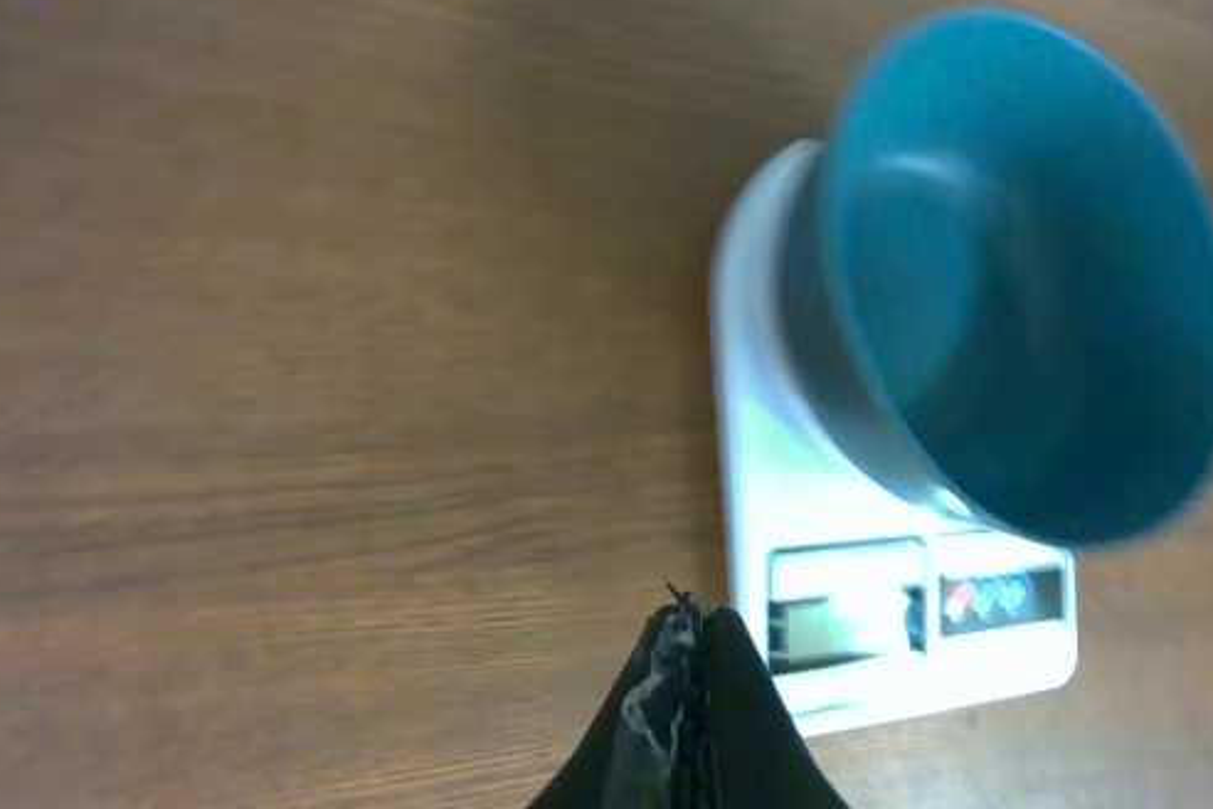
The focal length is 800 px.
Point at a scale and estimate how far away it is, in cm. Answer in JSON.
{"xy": [903, 607], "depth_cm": 29.0}
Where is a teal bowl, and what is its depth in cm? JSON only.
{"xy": [1014, 319], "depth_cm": 31.8}
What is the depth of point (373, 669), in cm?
22.9
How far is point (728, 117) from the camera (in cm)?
32.7
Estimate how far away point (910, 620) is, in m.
0.291
